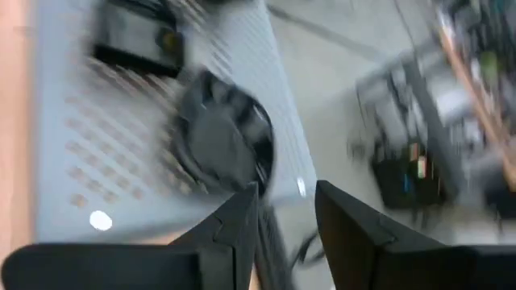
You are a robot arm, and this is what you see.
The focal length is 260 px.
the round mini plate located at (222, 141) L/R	left
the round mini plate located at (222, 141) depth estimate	19.3cm
